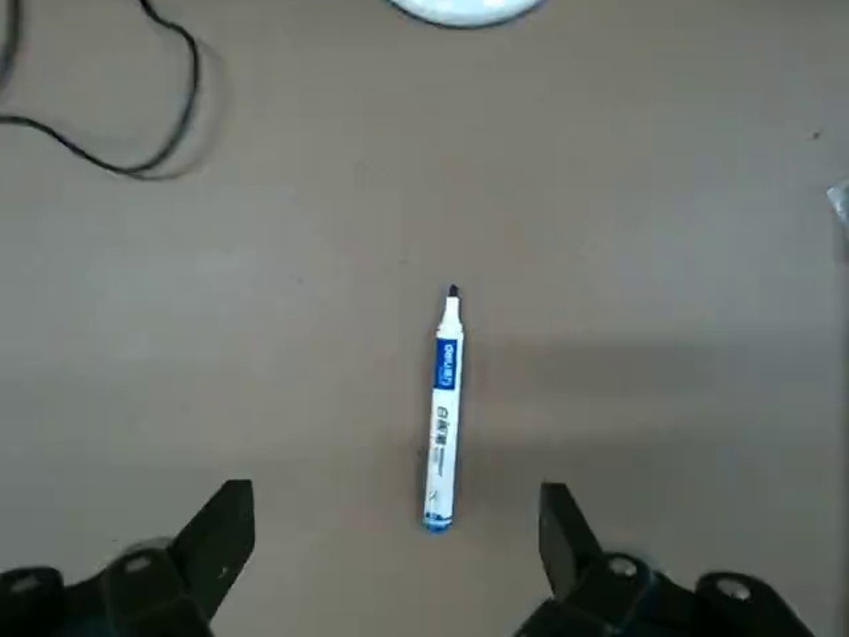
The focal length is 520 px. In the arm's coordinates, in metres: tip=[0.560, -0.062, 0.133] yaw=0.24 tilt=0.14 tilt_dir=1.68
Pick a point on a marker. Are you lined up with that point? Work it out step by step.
Marker: at (449, 335)
Going straight down, the gripper lands at: (411, 417)
Gap right in the image ≈ 0.021 m
Gap up in the image ≈ 0.047 m
Image right, in the arm's axes = (cos(yaw), sin(yaw)) = (cos(0.24), sin(0.24)) = (0.971, 0.238)
Image up, in the arm's axes = (-sin(yaw), cos(yaw)) = (-0.238, 0.971)
Move = gap right · image right + gap up · image up = 0.021 · (0.971, 0.238) + 0.047 · (-0.238, 0.971) = (0.009, 0.051) m
New position = tip + move = (0.560, -0.062) + (0.009, 0.051) = (0.569, -0.011) m
Length of the move = √(0.009² + 0.051²) = 0.052 m
Lined up (within 0.02 m)? 0.052 ≥ 0.02, so no
